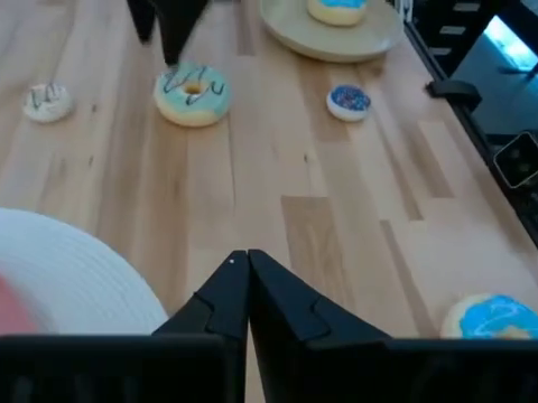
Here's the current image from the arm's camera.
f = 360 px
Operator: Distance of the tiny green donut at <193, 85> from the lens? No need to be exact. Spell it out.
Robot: three hundred eighty-nine millimetres
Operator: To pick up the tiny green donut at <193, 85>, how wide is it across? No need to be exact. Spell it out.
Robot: seventy-nine millimetres
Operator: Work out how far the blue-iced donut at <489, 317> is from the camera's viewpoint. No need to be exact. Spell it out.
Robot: two hundred fifty-eight millimetres
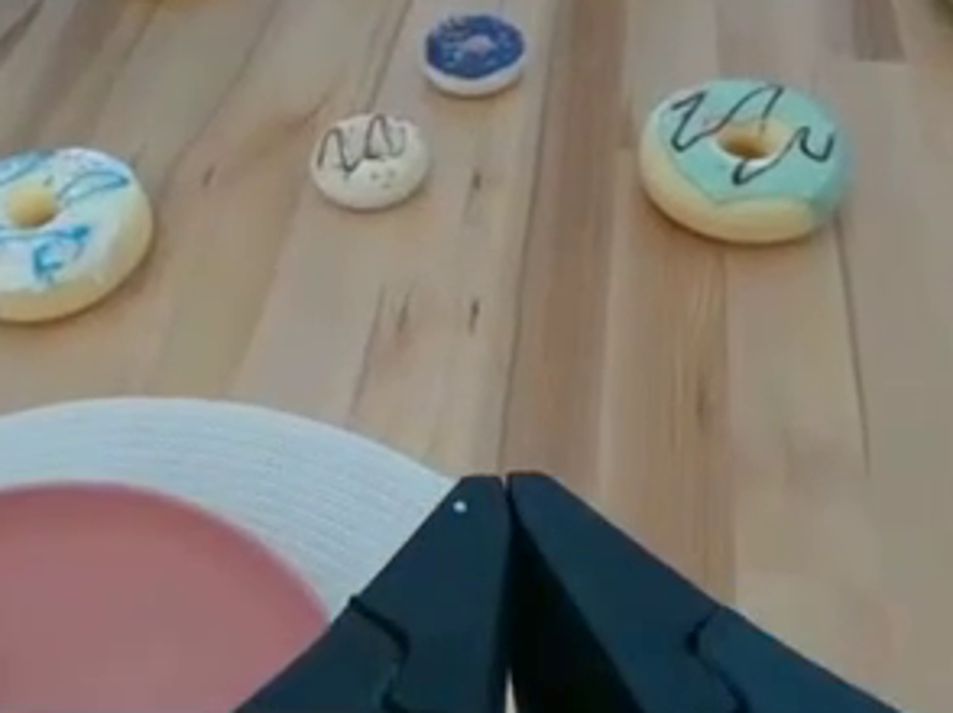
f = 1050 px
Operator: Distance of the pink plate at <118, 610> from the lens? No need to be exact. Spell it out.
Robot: three hundred three millimetres
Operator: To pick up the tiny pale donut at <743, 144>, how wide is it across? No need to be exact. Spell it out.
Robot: eighty-one millimetres
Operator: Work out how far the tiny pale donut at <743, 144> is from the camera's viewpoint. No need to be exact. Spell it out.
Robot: four hundred nineteen millimetres
